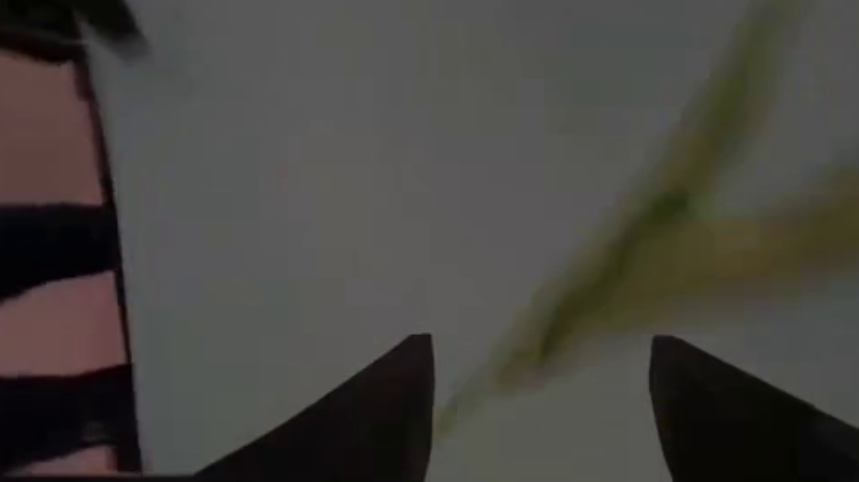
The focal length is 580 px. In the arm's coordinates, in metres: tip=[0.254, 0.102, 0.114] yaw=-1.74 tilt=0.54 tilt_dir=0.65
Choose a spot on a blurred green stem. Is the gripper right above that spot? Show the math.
Blurred green stem: at (666, 219)
Where the gripper would land: (646, 308)
Error right in the image ≈ 0.008 m
Error up in the image ≈ 0.033 m
Image right, in the arm's axes = (cos(yaw), sin(yaw)) = (cos(-1.74), sin(-1.74)) = (-0.168, -0.986)
Image up, in the arm's axes = (-sin(yaw), cos(yaw)) = (0.986, -0.168)
Move = error right * image right + error up * image up = 0.008 * (-0.168, -0.986) + 0.033 * (0.986, -0.168) = (0.031, -0.013) m
Goal = tip + move = (0.254, 0.102) + (0.031, -0.013) = (0.285, 0.089) m
Length of the move = sqrt(0.031^2 + (-0.013)^2) = 0.034 m
Lined up (within 0.02 m)? 0.034 >= 0.02, so no
